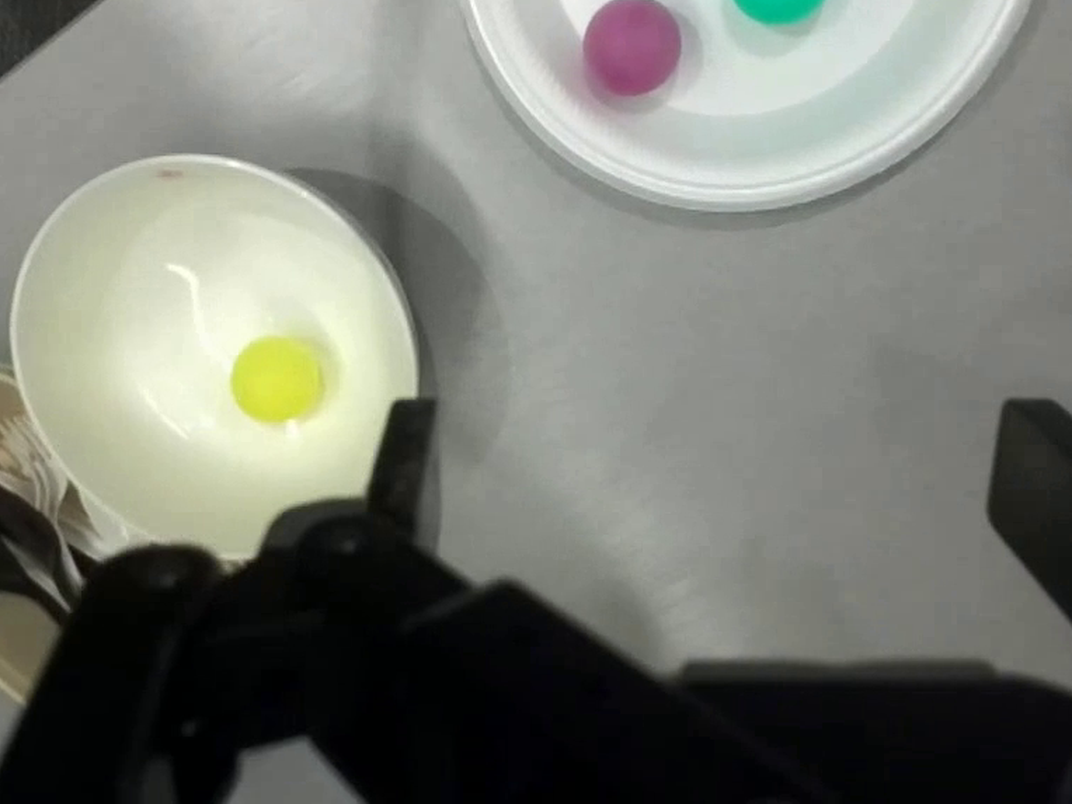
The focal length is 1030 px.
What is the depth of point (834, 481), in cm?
47.7
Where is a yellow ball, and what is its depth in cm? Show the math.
Pixel: (277, 382)
Edges: (232, 390), (321, 369)
Size in the image = √((321 − 232)² + (390 − 369)²) = 91 px
Real size ≈ 4.1 cm
Distance = focal length × real size / size in the image = 1030 × 4.1 / 91 = 46.4 cm
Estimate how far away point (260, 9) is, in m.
0.459
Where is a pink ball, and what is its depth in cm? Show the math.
Pixel: (633, 47)
Edges: (583, 47), (681, 47)
Size in the image = 681 − 583 = 98 px
Real size ≈ 3.9 cm
Distance = focal length × real size / size in the image = 1030 × 3.9 / 98 = 41.0 cm
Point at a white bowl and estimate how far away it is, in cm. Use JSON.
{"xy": [101, 286], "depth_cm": 46.0}
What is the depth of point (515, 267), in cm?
47.3
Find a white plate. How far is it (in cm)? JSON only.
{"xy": [733, 180], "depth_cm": 43.0}
